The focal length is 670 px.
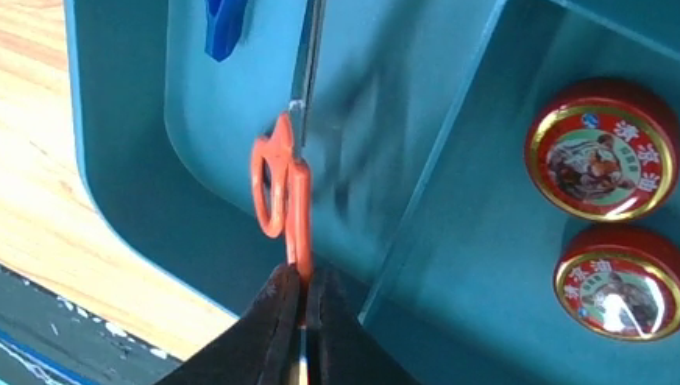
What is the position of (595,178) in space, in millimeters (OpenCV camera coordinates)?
(44, -2, 116)

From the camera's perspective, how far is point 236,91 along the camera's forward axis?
0.16m

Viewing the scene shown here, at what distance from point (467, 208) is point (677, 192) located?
42 mm

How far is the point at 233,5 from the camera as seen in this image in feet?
0.45

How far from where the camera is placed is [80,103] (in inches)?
5.73

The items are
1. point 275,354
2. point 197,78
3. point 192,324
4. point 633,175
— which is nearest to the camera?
point 275,354

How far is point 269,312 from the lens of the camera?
0.11 m

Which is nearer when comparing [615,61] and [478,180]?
[615,61]

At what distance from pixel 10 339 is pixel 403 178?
0.925ft

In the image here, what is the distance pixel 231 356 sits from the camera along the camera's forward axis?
0.09 meters

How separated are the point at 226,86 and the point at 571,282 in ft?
0.29

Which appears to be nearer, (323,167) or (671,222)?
(671,222)

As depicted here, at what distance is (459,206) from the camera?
0.479 feet

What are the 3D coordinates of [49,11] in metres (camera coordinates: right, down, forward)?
(-0.078, -0.049, 0.179)

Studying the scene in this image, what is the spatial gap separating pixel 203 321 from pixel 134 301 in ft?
0.12

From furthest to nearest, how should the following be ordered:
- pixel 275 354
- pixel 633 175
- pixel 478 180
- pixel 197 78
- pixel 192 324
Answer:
pixel 192 324 → pixel 197 78 → pixel 478 180 → pixel 633 175 → pixel 275 354

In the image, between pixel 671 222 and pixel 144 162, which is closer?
pixel 671 222

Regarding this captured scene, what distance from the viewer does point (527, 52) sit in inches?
4.63

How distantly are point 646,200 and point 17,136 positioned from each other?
0.646 ft

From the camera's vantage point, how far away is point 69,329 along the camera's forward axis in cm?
30.3

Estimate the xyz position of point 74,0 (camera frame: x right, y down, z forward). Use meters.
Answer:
(-0.051, -0.037, 0.127)

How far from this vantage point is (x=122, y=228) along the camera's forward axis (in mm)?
170

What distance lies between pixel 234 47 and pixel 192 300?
0.11 meters
